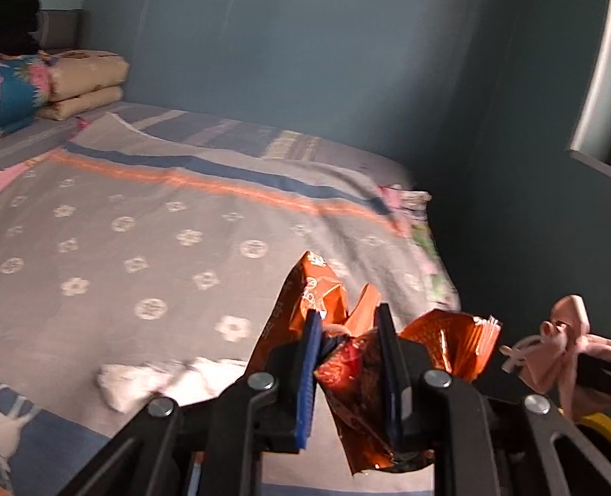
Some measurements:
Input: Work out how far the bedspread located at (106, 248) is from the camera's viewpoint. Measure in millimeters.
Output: 538 millimeters.
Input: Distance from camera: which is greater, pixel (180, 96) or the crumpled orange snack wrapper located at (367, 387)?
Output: Pixel (180, 96).
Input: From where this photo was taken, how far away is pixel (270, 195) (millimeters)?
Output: 816 millimeters.
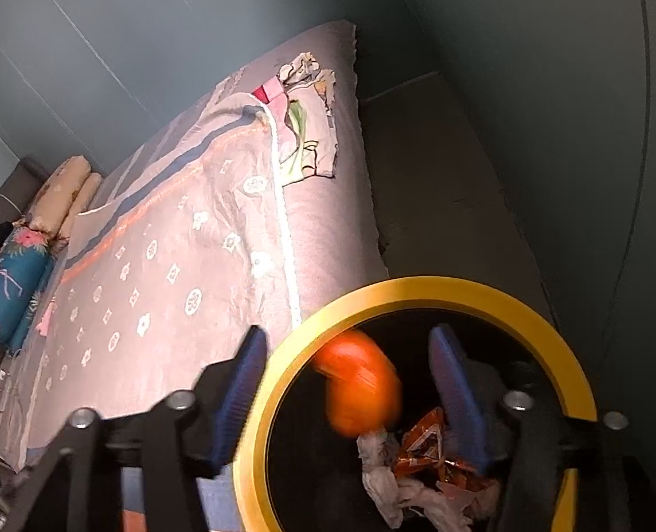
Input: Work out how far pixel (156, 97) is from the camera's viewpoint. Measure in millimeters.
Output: 1594 millimeters.
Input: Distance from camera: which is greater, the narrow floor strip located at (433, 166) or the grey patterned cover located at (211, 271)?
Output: The narrow floor strip.
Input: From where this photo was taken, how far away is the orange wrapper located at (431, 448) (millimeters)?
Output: 340 millimeters.
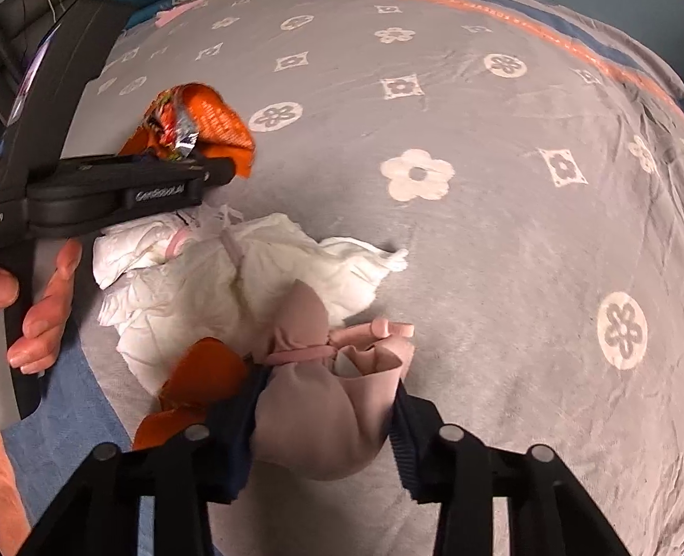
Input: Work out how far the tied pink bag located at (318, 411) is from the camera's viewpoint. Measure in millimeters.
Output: 89 millimeters.
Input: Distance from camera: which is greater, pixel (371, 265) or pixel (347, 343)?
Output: Pixel (371, 265).
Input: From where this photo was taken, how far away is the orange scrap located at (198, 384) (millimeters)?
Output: 107 millimeters.
